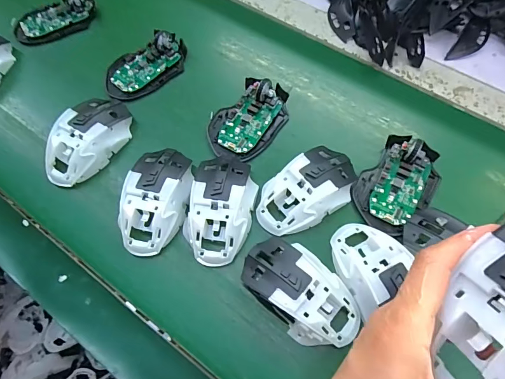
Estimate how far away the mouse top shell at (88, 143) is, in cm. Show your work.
Edges: (48, 179), (124, 103)
Actual size ≈ 12.4 cm
Size in pixels = √((124 − 48)² + (179 − 103)²) = 107 px
Focal length ≈ 360 px
Depth = focal length × actual size / size in pixels = 360 × 12.4 / 107 = 41.7 cm
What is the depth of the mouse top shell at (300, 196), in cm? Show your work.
Edges: (258, 222), (350, 159)
Actual size ≈ 11.4 cm
Size in pixels = √((350 − 258)² + (222 − 159)²) = 112 px
Depth = focal length × actual size / size in pixels = 360 × 11.4 / 112 = 36.6 cm
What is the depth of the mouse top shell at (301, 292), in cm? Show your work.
Edges: (256, 244), (348, 344)
Actual size ≈ 12.5 cm
Size in pixels = √((348 − 256)² + (344 − 244)²) = 136 px
Depth = focal length × actual size / size in pixels = 360 × 12.5 / 136 = 33.1 cm
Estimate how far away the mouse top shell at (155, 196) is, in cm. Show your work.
Edges: (164, 148), (142, 257)
Actual size ≈ 11.6 cm
Size in pixels = √((164 − 142)² + (257 − 148)²) = 111 px
Depth = focal length × actual size / size in pixels = 360 × 11.6 / 111 = 37.6 cm
